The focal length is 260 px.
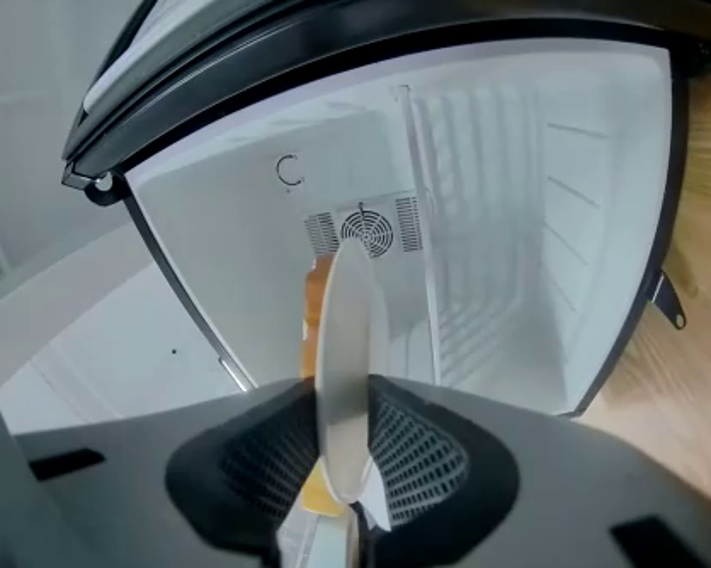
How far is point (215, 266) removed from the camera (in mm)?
265

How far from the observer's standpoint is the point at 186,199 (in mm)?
224

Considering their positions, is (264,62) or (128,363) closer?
(264,62)

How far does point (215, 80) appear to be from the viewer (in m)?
0.087

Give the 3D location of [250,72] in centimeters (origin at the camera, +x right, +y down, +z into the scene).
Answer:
(-4.6, -9.3, 8.6)

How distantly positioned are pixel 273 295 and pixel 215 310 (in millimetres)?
104

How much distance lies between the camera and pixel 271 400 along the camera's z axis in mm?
87

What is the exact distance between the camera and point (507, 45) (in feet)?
0.267

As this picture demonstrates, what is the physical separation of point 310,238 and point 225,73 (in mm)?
329

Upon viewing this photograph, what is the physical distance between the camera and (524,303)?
1.296ft

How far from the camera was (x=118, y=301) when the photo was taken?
72.60 inches

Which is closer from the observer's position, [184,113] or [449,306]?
[184,113]

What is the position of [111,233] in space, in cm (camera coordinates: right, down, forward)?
(-105.1, -19.0, 82.8)

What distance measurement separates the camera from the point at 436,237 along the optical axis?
1.230 ft

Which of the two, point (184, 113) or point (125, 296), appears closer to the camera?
point (184, 113)

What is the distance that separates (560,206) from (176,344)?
3.179 m

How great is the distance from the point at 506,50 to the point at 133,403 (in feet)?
9.942

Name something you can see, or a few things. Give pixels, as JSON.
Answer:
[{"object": "food", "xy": [308, 300]}, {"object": "plate", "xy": [347, 335]}]
